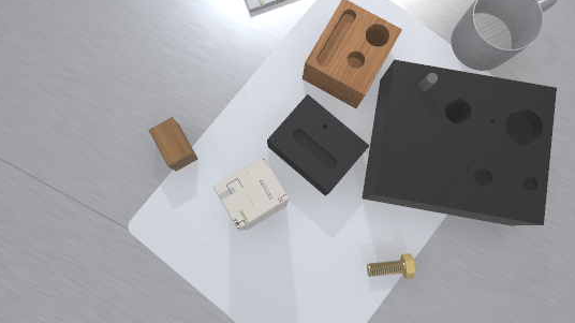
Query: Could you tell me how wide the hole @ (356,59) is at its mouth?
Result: 2.1 cm
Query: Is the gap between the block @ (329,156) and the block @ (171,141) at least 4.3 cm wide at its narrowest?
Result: yes
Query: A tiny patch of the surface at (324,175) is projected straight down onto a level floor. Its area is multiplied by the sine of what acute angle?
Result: 90 deg
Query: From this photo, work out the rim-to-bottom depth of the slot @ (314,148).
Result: 0.8 cm
